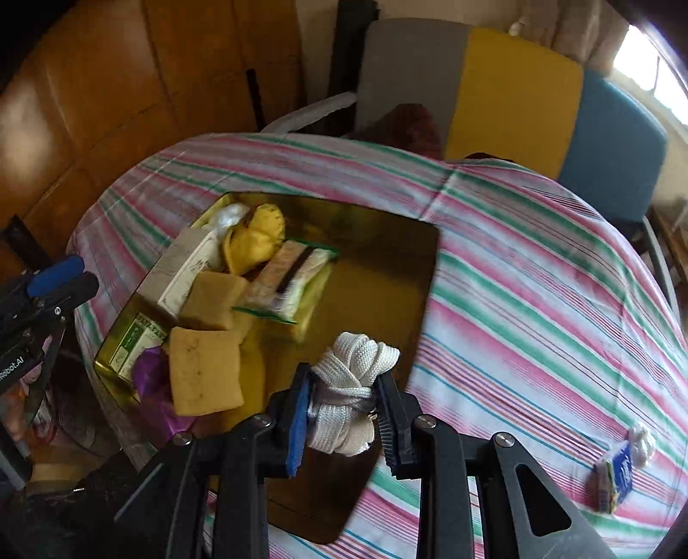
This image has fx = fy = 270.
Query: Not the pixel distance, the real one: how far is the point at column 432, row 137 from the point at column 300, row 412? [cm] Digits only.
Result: 84.2
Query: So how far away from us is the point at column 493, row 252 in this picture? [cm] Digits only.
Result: 28.9
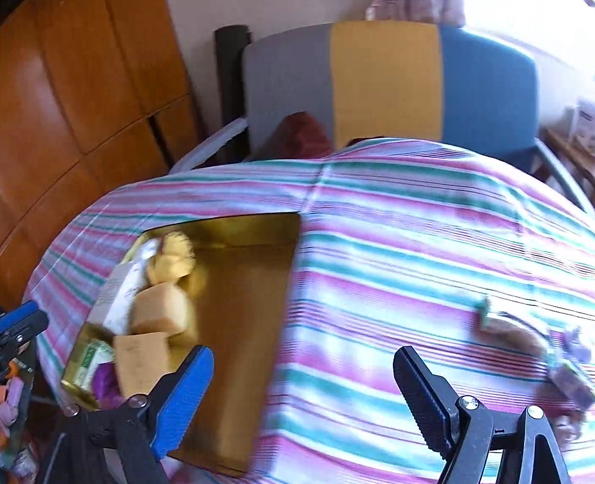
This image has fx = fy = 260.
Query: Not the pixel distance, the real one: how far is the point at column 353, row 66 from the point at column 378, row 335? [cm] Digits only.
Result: 86.3
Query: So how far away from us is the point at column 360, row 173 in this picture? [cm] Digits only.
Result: 43.3
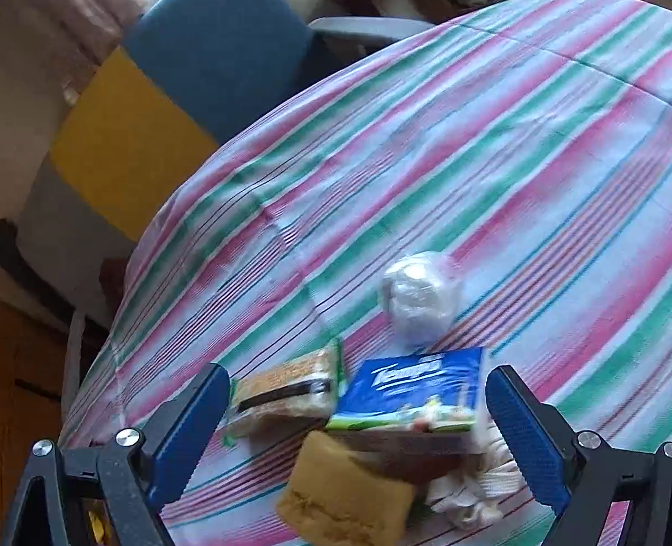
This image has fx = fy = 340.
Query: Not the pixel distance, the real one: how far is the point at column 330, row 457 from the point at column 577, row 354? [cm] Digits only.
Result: 13.8
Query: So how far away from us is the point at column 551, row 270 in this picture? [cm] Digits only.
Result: 16.7
